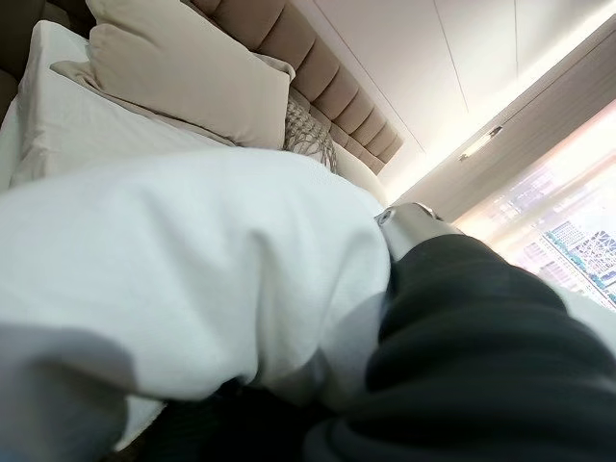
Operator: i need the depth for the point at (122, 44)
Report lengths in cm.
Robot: 68.3
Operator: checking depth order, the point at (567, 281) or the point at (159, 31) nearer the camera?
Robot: point at (159, 31)
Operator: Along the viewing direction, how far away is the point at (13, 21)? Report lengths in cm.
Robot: 68.7
